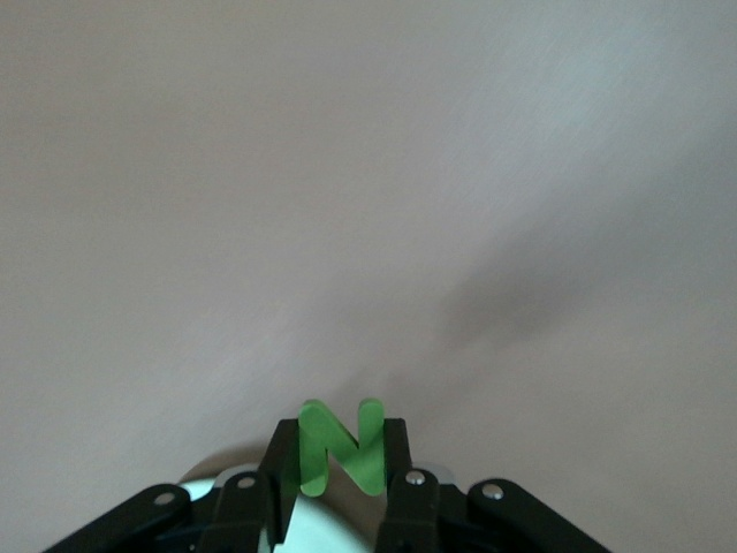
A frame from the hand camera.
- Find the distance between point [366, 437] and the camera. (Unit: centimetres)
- 15.3 centimetres
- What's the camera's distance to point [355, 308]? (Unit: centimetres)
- 23.8 centimetres
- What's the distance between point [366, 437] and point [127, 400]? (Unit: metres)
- 0.202 metres
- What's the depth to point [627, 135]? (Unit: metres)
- 0.197 metres
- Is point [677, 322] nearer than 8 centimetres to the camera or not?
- No
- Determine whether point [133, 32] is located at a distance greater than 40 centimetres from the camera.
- No
